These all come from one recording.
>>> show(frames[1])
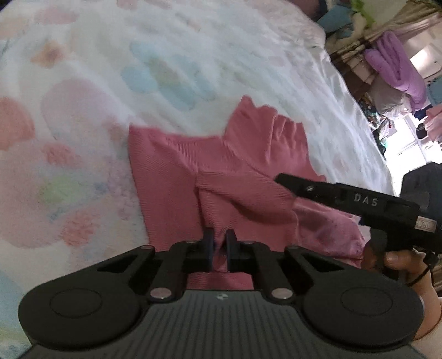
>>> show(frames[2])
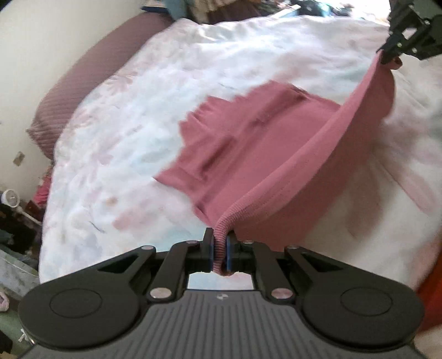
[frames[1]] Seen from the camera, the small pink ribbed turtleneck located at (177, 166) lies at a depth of 7 inches.
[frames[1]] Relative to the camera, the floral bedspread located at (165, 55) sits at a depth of 11 inches.
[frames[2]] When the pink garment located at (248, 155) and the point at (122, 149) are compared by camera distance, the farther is the point at (122, 149).
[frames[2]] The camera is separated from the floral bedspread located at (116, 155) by 28 inches.
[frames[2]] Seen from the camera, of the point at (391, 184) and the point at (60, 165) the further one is the point at (60, 165).
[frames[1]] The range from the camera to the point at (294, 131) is 14 inches.
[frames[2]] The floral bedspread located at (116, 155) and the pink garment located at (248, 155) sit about 22 inches from each other.
